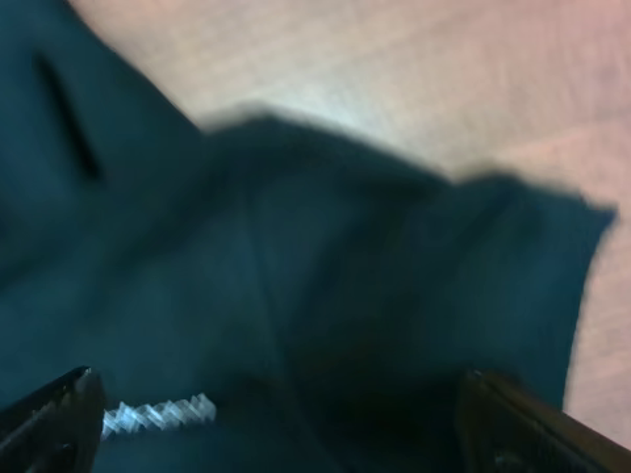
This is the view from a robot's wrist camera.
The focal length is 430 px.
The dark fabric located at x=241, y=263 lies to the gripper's left.
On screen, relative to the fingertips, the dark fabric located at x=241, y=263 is higher.
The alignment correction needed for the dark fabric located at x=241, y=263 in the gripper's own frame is 0.020 m left and 0.028 m down.
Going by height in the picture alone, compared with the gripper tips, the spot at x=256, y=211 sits higher.
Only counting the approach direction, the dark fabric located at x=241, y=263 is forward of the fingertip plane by 0.112 m.
